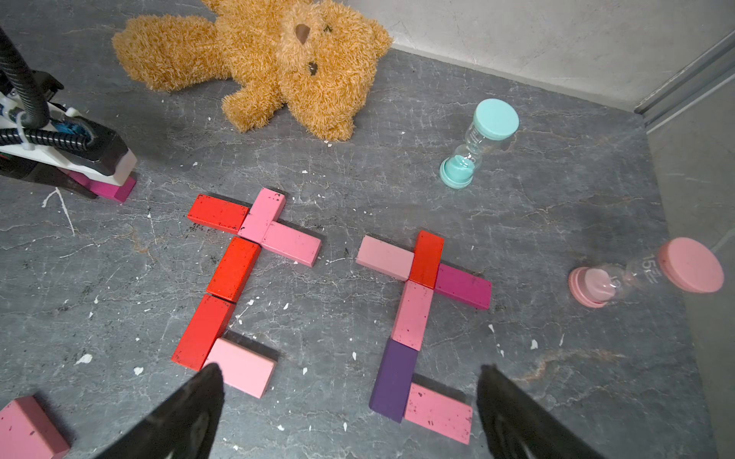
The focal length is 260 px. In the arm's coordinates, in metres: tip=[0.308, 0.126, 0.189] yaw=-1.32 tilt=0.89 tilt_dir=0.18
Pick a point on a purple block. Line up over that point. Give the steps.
Purple block: pixel (389, 399)
Where the gripper would land: (341, 362)
Error right in the image ≈ 0.044 m
Error up in the image ≈ -0.028 m
Image right, in the arm's axes = (cos(yaw), sin(yaw)) = (cos(-1.32), sin(-1.32)) = (0.248, -0.969)
Image up, in the arm's axes = (-sin(yaw), cos(yaw)) = (0.969, 0.248)
Move = error right × image right + error up × image up = 0.044 × (0.248, -0.969) + (-0.028) × (0.969, 0.248) = (-0.016, -0.050) m
Target = tip + move = (0.308, 0.126) + (-0.016, -0.050) = (0.292, 0.076) m
Length of the move = √((-0.016)² + (-0.050)²) = 0.052 m
Lined up before the move (within 0.02 m)? 0.052 ≥ 0.02, so no
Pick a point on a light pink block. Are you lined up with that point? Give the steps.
Light pink block: pixel (435, 412)
Where the gripper would land: (341, 362)
Error right in the image ≈ 0.087 m
Error up in the image ≈ -0.038 m
Image right, in the arm's axes = (cos(yaw), sin(yaw)) = (cos(-1.32), sin(-1.32)) = (0.248, -0.969)
Image up, in the arm's axes = (-sin(yaw), cos(yaw)) = (0.969, 0.248)
Move = error right × image right + error up × image up = 0.087 × (0.248, -0.969) + (-0.038) × (0.969, 0.248) = (-0.015, -0.094) m
Target = tip + move = (0.308, 0.126) + (-0.015, -0.094) = (0.293, 0.032) m
Length of the move = √((-0.015)² + (-0.094)²) = 0.095 m
Lined up (within 0.02 m)? 0.095 ≥ 0.02, so no
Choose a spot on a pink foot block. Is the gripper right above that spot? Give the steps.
Pink foot block: pixel (381, 257)
Where the gripper would land: (341, 362)
Error right in the image ≈ 0.042 m
Error up in the image ≈ 0.099 m
Image right, in the arm's axes = (cos(yaw), sin(yaw)) = (cos(-1.32), sin(-1.32)) = (0.248, -0.969)
Image up, in the arm's axes = (-sin(yaw), cos(yaw)) = (0.969, 0.248)
Move = error right × image right + error up × image up = 0.042 × (0.248, -0.969) + 0.099 × (0.969, 0.248) = (0.106, -0.016) m
Target = tip + move = (0.308, 0.126) + (0.106, -0.016) = (0.414, 0.110) m
Length of the move = √(0.106² + (-0.016)²) = 0.107 m
Lined up (within 0.02 m)? 0.107 ≥ 0.02, so no
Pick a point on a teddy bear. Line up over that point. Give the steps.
Teddy bear: pixel (299, 51)
Where the gripper would land: (341, 362)
Error right in the image ≈ -0.055 m
Error up in the image ≈ 0.282 m
Image right, in the arm's axes = (cos(yaw), sin(yaw)) = (cos(-1.32), sin(-1.32)) = (0.248, -0.969)
Image up, in the arm's axes = (-sin(yaw), cos(yaw)) = (0.969, 0.248)
Move = error right × image right + error up × image up = -0.055 × (0.248, -0.969) + 0.282 × (0.969, 0.248) = (0.260, 0.123) m
Target = tip + move = (0.308, 0.126) + (0.260, 0.123) = (0.568, 0.249) m
Length of the move = √(0.260² + 0.123²) = 0.288 m
Lined up before the move (within 0.02 m)? 0.288 ≥ 0.02, so no
